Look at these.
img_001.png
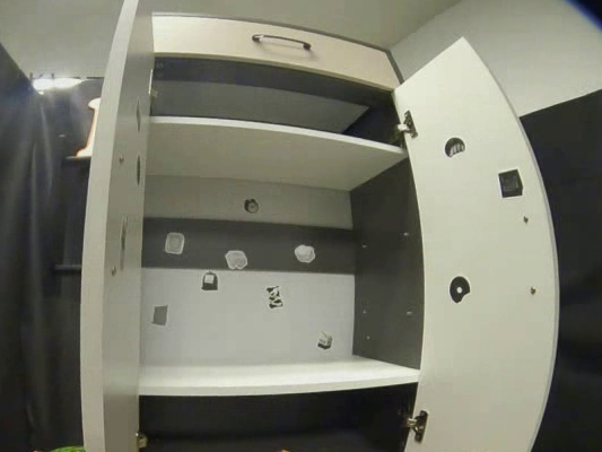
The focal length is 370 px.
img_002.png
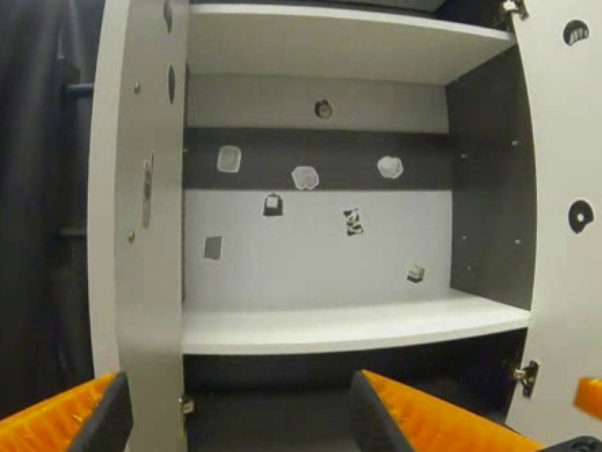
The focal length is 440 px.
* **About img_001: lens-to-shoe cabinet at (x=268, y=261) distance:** 0.805 m.
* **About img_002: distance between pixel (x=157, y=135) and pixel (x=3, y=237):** 0.710 m.
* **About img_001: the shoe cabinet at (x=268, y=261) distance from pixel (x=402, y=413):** 0.461 m.
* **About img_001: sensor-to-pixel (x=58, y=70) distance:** 1.001 m.
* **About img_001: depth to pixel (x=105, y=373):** 0.176 m.
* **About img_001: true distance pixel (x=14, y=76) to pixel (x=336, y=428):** 1.446 m.
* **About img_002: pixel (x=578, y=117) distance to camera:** 0.422 m.
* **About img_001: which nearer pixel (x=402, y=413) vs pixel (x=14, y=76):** Pixel (x=402, y=413).
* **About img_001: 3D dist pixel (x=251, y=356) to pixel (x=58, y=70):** 1.274 m.
